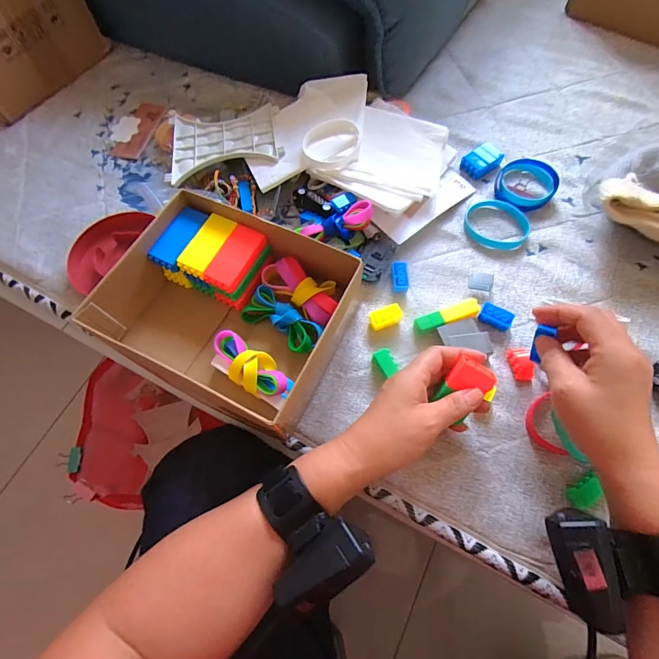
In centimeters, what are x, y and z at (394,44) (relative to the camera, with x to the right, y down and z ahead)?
(8.3, -36.0, 49.2)

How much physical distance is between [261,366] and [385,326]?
13.4 cm

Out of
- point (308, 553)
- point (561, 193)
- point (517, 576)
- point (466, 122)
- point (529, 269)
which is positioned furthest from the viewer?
point (466, 122)

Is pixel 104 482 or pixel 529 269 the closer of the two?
pixel 529 269

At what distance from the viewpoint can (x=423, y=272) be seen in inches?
17.17

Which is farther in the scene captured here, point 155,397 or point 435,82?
point 155,397

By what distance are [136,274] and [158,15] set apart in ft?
1.497

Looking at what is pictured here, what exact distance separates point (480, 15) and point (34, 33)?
682 millimetres

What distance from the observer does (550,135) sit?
1.686 feet

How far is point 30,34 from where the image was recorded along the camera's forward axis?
0.547 meters

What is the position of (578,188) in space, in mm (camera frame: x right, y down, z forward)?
(305, -172, 477)

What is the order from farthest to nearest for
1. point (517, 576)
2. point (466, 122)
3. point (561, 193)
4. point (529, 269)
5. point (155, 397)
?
point (155, 397) → point (466, 122) → point (561, 193) → point (529, 269) → point (517, 576)

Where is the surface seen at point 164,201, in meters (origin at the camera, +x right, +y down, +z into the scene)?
(-0.175, -0.135, 0.412)

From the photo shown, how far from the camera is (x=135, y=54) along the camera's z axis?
2.120ft

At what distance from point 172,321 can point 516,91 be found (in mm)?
557

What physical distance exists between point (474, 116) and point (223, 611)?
61.8cm

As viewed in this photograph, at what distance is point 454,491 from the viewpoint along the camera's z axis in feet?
1.139

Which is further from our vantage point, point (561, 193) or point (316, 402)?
point (561, 193)

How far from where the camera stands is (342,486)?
29.1cm

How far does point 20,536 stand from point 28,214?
75.8 centimetres

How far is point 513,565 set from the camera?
1.044ft

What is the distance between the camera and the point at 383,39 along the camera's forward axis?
477mm

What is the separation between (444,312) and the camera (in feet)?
1.312
